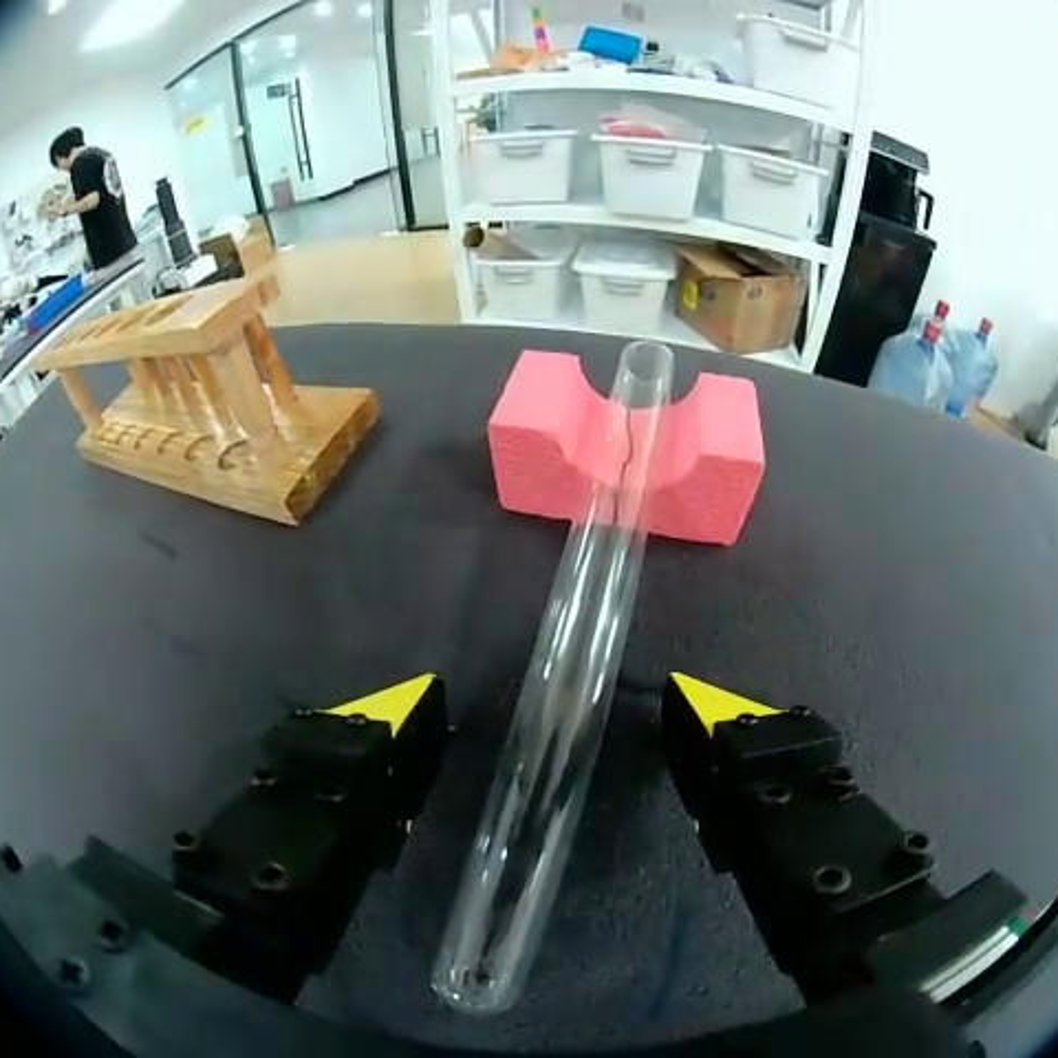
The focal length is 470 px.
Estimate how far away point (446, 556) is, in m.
0.15
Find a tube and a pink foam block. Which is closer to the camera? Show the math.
Tube: pixel (534, 805), depth ≈ 9.1 cm
Pink foam block: pixel (547, 417), depth ≈ 13.5 cm
Depths: 9.1 < 13.5
Closer: tube
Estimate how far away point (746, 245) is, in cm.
127.7
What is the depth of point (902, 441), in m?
0.19
